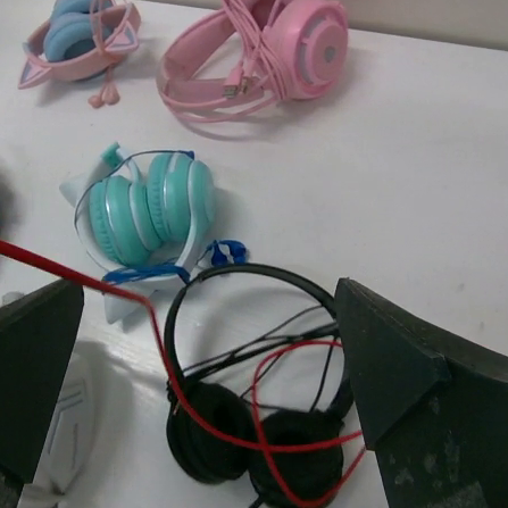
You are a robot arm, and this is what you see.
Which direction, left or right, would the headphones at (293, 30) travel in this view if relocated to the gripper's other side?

left

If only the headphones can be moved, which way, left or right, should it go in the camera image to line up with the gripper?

left

